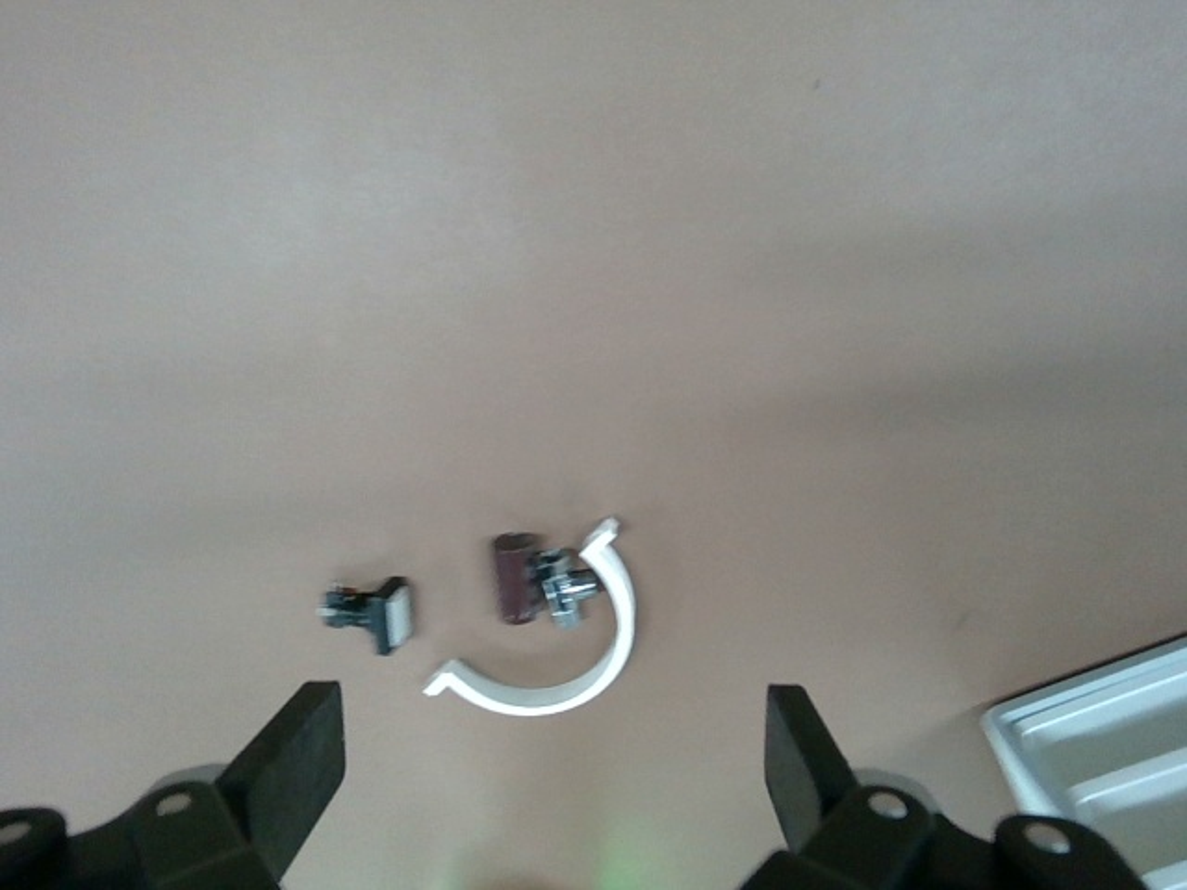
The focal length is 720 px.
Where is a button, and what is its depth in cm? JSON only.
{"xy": [371, 614], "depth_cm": 51.8}
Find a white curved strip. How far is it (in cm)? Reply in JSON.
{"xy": [562, 698], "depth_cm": 54.8}
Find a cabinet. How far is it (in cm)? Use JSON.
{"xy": [1093, 740], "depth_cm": 50.9}
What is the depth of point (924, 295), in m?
0.457
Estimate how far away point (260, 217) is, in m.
0.466
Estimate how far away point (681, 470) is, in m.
0.503
